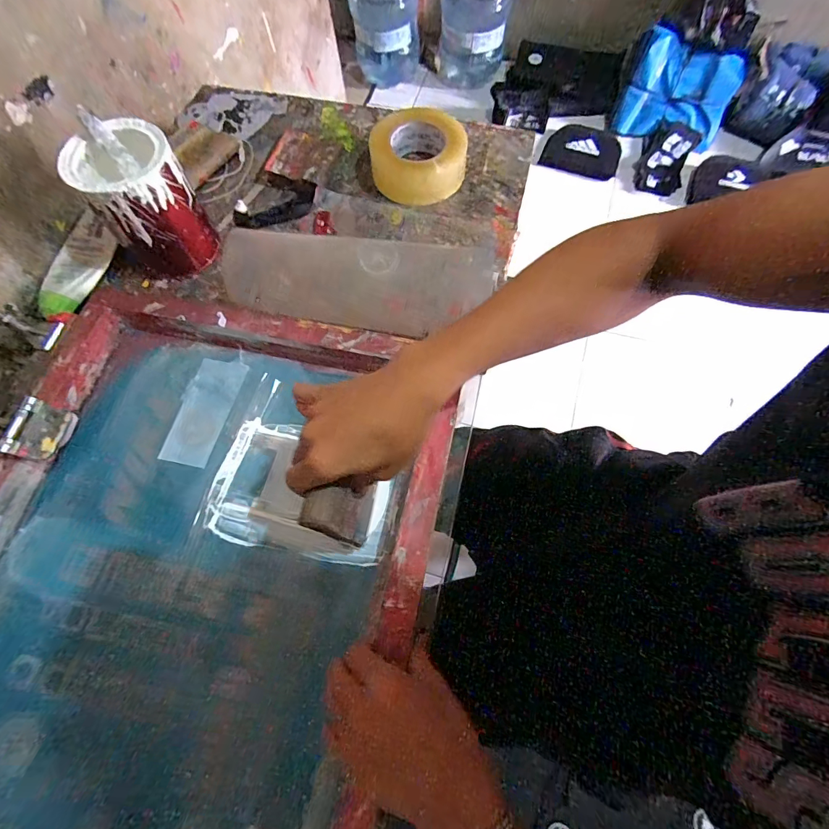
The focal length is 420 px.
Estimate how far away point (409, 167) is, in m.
0.561
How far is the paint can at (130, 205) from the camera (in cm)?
50.0
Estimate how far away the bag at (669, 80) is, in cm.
141.2
